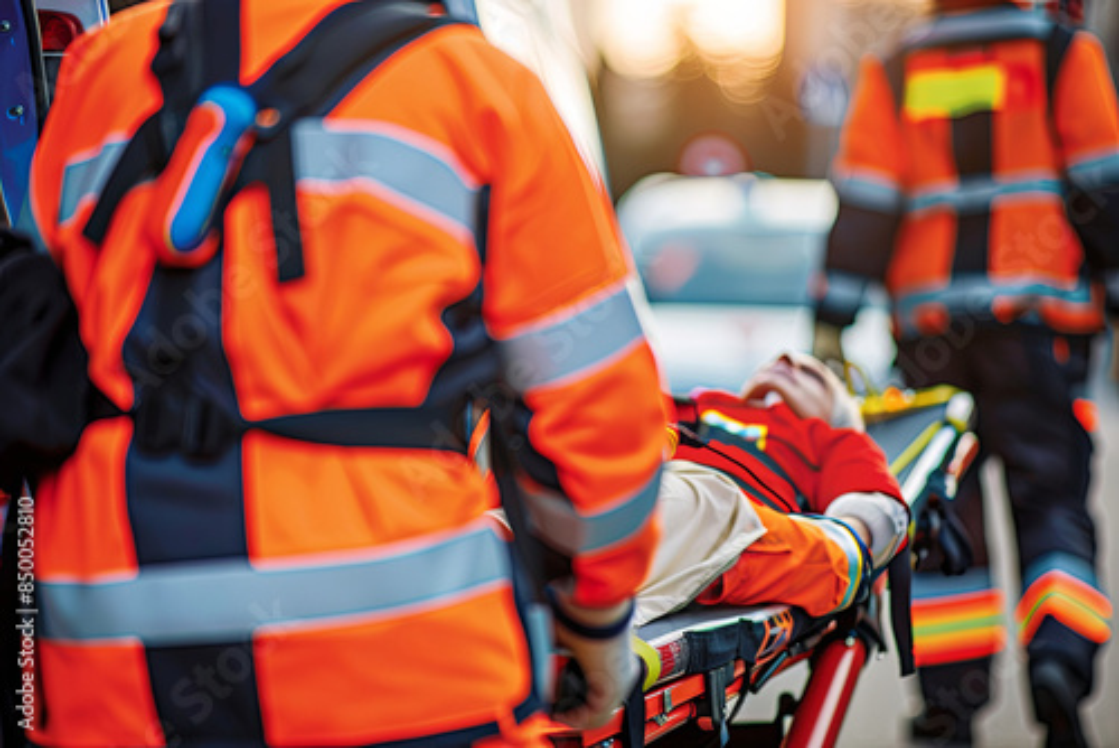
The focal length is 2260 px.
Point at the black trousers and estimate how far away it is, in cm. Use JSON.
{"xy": [1032, 484], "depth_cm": 487.0}
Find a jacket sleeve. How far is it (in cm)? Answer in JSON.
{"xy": [574, 357], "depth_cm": 235.8}
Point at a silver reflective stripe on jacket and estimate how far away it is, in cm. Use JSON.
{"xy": [388, 171], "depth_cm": 229.6}
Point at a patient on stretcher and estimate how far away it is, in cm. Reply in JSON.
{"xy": [773, 498], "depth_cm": 376.5}
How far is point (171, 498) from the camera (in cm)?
231.3
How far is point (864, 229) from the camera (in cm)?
505.4
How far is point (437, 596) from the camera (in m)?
2.320
